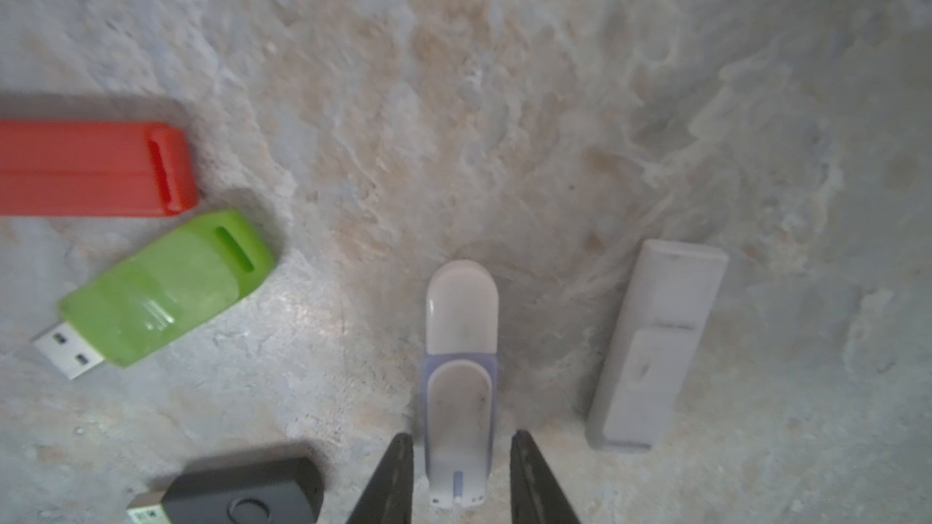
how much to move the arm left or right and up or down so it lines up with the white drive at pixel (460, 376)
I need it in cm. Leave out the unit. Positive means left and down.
0.1, -2.5
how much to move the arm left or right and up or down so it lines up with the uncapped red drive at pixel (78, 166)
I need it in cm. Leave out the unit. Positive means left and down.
7.3, -7.0
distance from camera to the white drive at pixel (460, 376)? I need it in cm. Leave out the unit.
8.4
